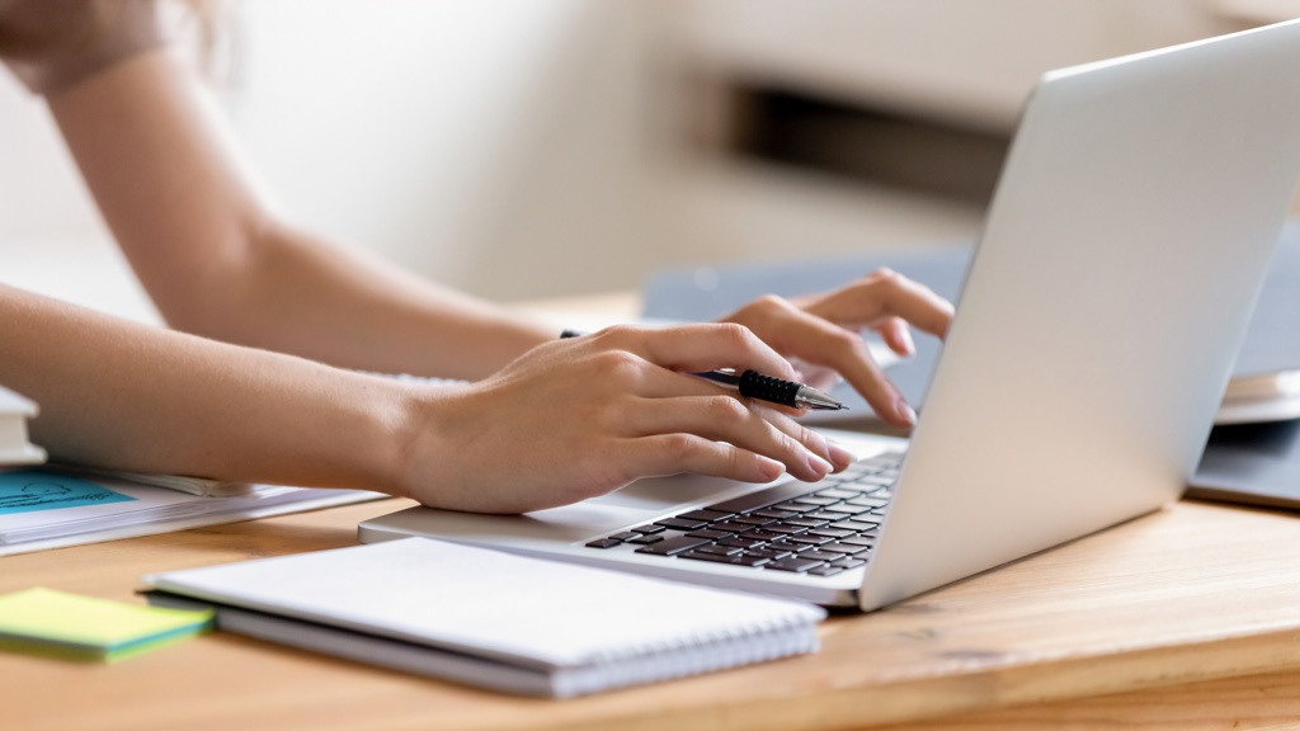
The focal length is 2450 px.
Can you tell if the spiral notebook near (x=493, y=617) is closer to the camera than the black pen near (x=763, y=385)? yes
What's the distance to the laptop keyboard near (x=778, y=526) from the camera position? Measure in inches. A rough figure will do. 38 in
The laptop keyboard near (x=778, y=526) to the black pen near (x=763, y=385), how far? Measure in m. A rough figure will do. 0.06 m
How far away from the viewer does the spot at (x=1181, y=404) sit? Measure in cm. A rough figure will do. 103 cm
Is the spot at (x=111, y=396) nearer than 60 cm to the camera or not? no
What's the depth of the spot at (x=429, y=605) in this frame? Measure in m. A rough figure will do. 0.84 m
